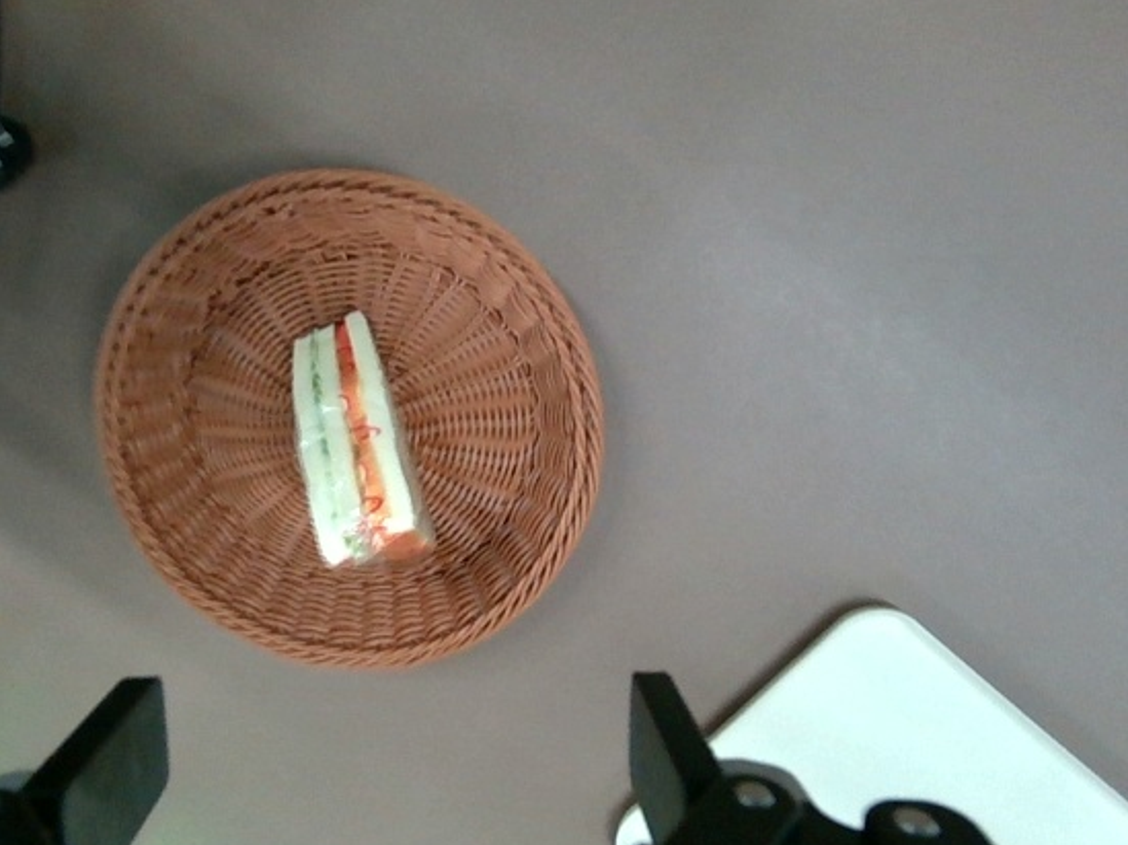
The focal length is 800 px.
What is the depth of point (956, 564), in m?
0.500
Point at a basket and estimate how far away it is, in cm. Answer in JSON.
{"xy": [510, 286], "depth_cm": 44.5}
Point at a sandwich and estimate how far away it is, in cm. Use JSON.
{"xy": [358, 441], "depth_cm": 43.6}
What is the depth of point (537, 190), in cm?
46.5
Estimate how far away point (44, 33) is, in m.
0.465
